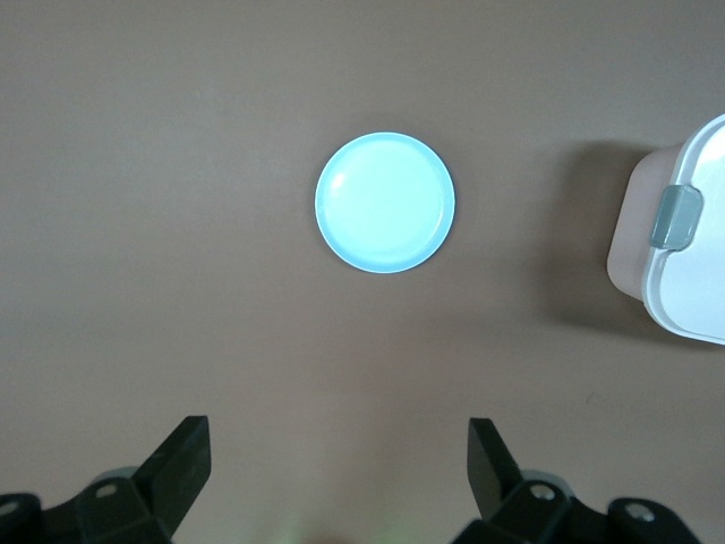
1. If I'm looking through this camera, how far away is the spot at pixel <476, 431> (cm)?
I'd estimate 14.2 cm.
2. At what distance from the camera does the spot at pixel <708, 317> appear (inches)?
I'd estimate 18.2 in.
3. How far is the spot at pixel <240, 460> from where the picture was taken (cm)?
Maybe 67.0 cm.
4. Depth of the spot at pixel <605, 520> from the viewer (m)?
Roughly 0.101 m from the viewpoint.
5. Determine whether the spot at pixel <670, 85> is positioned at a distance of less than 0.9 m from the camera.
yes
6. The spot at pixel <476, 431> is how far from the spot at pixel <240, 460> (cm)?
I'd say 62.1 cm.
